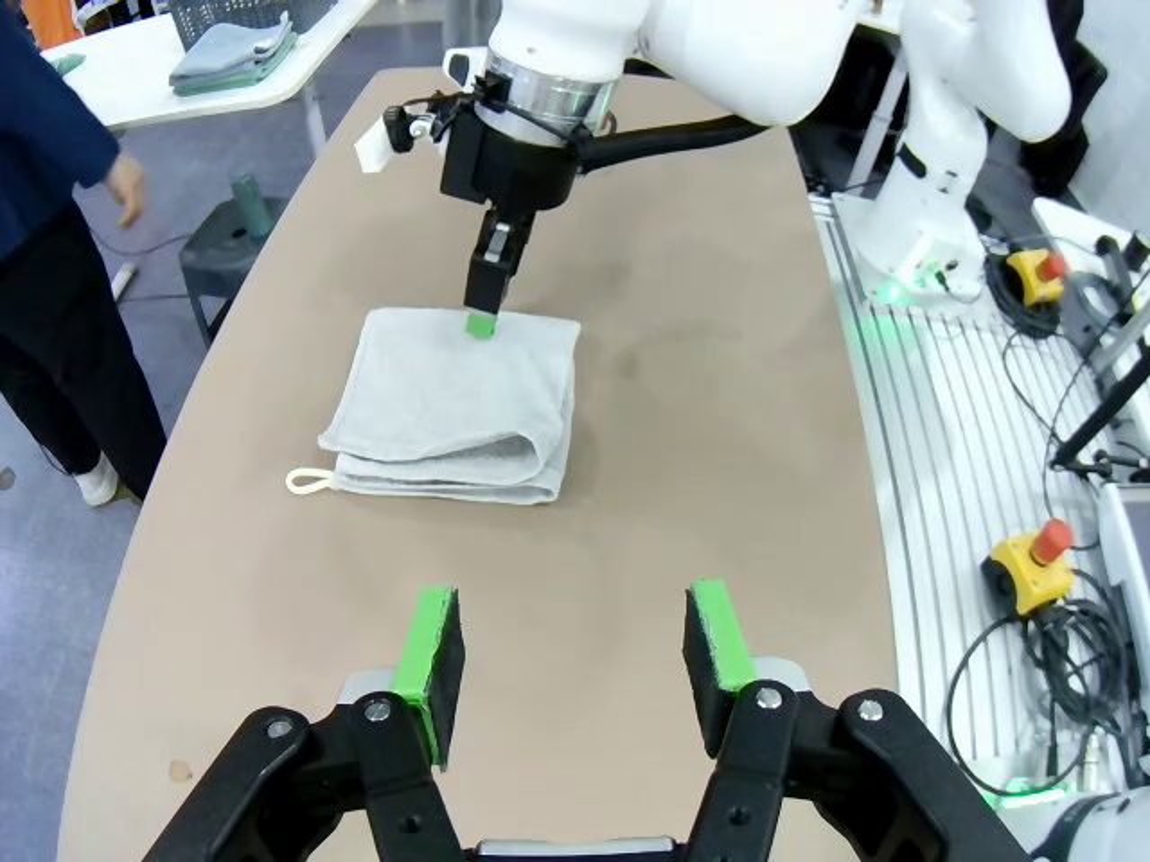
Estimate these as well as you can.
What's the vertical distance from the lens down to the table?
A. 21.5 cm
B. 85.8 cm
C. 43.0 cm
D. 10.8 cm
C
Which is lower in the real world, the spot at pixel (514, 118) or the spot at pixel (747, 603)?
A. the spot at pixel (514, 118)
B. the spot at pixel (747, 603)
B
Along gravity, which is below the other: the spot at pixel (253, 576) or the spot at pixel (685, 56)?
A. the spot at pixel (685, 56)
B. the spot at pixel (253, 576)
B
